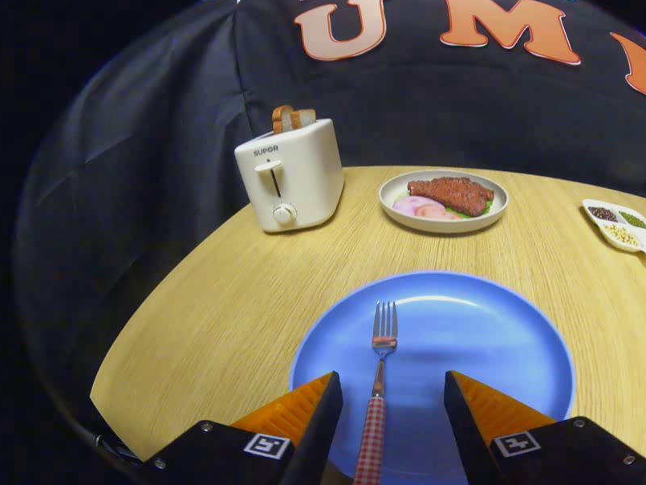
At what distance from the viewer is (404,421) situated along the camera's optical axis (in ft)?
0.466

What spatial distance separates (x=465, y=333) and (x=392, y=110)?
25.88 inches

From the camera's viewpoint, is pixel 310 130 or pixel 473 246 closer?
pixel 473 246

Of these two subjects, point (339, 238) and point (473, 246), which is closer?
point (473, 246)

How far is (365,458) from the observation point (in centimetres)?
9.4

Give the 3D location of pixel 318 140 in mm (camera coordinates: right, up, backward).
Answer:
(-14, 171, -363)

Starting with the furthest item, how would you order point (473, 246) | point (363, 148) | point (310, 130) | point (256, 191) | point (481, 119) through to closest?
1. point (363, 148)
2. point (481, 119)
3. point (256, 191)
4. point (310, 130)
5. point (473, 246)

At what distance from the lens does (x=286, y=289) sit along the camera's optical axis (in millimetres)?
314

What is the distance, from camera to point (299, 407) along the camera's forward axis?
0.329 feet

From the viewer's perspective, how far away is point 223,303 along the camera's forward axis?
32.2 cm

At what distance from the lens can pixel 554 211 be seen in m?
0.314

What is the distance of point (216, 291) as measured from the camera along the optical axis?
350 millimetres

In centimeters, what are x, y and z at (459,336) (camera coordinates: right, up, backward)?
(11.3, -9.2, -18.9)

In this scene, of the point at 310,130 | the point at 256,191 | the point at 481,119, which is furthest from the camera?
the point at 481,119

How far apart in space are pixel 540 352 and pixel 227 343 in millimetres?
307

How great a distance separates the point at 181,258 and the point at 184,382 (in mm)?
706

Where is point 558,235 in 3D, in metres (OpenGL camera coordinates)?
(0.328, 0.023, -0.265)

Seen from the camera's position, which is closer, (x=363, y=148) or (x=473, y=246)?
(x=473, y=246)

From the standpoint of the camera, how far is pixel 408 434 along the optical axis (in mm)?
132

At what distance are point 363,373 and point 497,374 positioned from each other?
0.111 m

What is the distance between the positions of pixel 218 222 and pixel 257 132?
14.57 inches

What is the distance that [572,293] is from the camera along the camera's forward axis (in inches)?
7.12

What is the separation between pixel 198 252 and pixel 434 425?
0.481m
